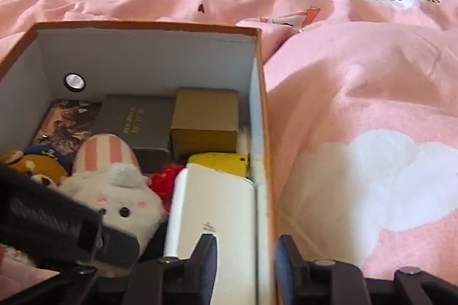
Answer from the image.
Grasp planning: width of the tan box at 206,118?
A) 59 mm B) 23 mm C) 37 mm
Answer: A
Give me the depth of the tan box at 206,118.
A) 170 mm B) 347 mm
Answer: B
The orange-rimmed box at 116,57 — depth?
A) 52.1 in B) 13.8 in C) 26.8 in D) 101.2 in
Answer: B
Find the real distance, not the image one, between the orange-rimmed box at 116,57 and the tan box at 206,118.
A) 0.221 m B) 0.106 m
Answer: B
